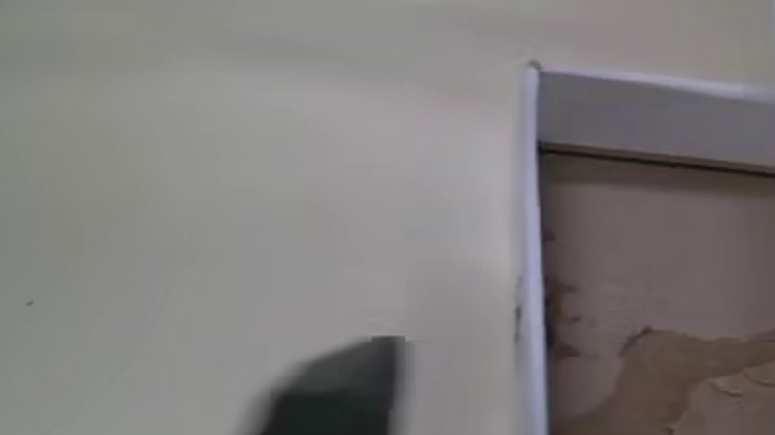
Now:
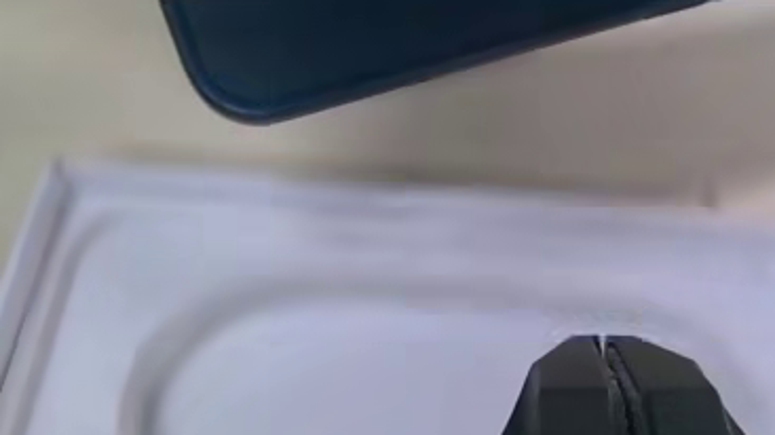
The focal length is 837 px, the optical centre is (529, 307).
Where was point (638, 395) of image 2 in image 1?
on the gripper
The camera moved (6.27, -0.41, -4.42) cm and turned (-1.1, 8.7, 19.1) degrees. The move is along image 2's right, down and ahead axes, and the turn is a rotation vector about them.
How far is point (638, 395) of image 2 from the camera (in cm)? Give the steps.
Same point in image 1: it moves with the camera, so can't triangulate
Depth ≈ 7.5 cm
